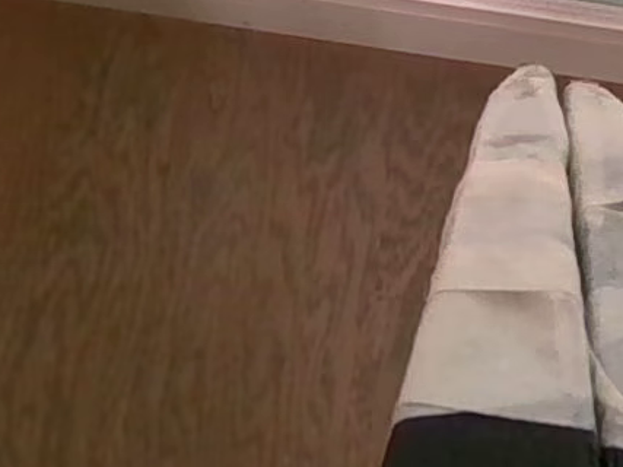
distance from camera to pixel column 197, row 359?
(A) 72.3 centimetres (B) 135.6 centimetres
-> (A) 72.3 centimetres
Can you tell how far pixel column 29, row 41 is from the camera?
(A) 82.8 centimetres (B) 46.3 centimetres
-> (A) 82.8 centimetres
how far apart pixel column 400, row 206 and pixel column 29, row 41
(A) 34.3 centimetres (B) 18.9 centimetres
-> (A) 34.3 centimetres
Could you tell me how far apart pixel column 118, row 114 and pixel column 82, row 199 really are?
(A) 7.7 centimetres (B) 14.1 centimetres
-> (A) 7.7 centimetres
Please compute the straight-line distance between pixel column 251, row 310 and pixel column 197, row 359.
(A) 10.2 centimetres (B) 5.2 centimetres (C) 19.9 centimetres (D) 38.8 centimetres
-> (B) 5.2 centimetres
